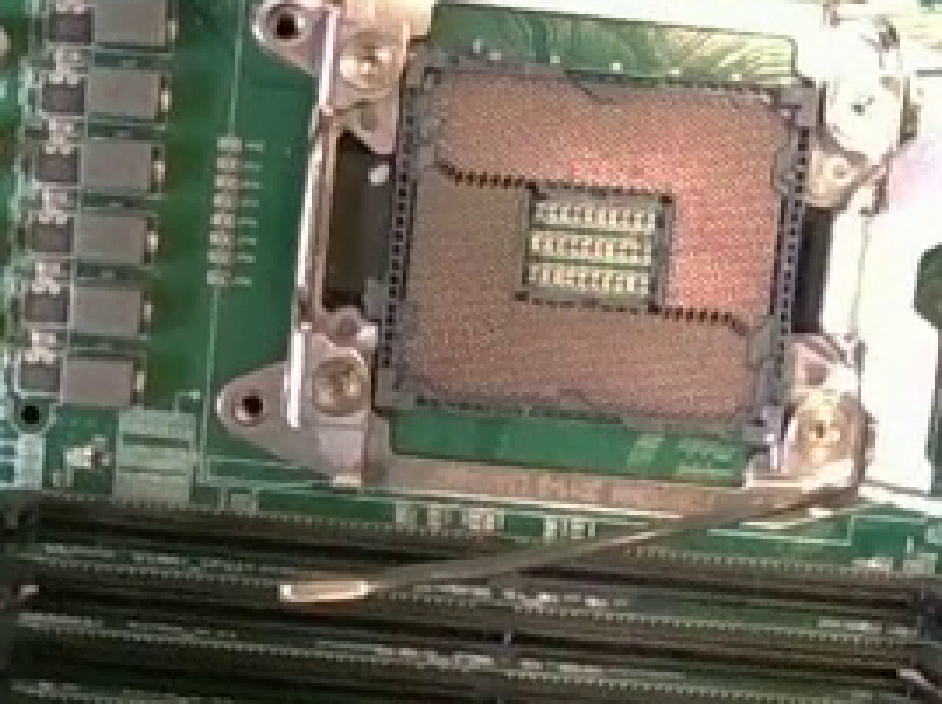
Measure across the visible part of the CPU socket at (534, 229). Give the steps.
Physical size ≈ 8.6 cm
Edge pixels: (303, 208), (916, 265)
Apparent size = √((916 - 303)² + (265 - 208)²) = 616 px
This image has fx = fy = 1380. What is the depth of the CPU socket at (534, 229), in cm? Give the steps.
Depth = focal length · physical size / apparent size = 1380 · 8.6 / 616 = 19.3 cm
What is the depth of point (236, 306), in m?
0.20
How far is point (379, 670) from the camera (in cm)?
20.4
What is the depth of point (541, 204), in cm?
20.1
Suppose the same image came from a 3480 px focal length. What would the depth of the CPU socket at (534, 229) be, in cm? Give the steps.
Depth = focal length · physical size / apparent size = 3480 · 8.6 / 616 = 48.6 cm
